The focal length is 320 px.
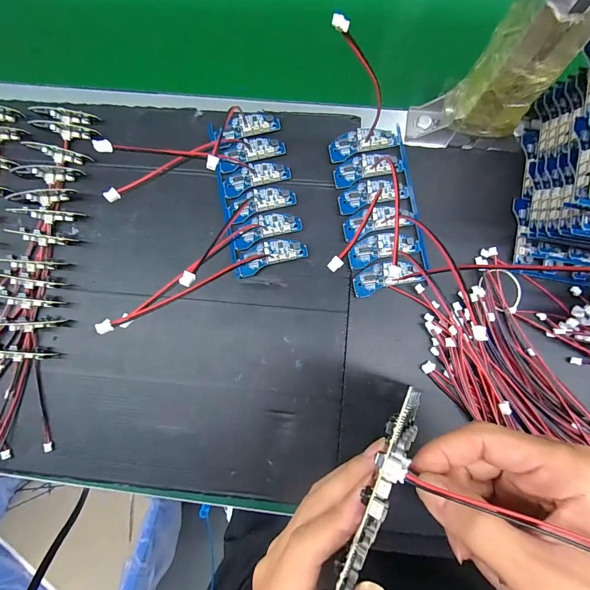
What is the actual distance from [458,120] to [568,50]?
82 mm

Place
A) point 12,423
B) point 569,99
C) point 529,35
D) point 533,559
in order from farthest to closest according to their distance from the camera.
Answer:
point 12,423 > point 569,99 > point 529,35 > point 533,559

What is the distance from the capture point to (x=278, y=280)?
0.304 metres

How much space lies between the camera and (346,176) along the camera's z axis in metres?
0.307

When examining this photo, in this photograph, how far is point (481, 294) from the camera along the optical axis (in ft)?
0.929

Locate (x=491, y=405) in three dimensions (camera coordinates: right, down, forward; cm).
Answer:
(16.7, 9.4, 27.6)

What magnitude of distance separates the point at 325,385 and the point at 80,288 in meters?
0.254

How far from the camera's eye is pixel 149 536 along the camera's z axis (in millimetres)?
710

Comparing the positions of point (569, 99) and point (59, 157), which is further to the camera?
point (59, 157)

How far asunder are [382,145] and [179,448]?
332mm

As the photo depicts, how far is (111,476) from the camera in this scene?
0.284 metres

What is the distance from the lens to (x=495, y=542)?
132mm

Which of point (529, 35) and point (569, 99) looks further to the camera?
point (569, 99)

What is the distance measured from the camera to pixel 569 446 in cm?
14.4

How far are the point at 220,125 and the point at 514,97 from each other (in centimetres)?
25.4

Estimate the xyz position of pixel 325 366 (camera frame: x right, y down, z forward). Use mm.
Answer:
(27, 65, 292)

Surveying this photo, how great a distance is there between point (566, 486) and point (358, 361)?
0.167 m

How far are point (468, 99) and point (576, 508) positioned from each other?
28.2cm

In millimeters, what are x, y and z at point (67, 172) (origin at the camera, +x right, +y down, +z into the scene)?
(-222, -120, 317)

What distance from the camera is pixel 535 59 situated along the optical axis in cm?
21.6

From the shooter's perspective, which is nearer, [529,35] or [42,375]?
[529,35]

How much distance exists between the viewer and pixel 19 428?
0.961 feet

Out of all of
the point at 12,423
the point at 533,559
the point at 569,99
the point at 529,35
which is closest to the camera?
the point at 533,559
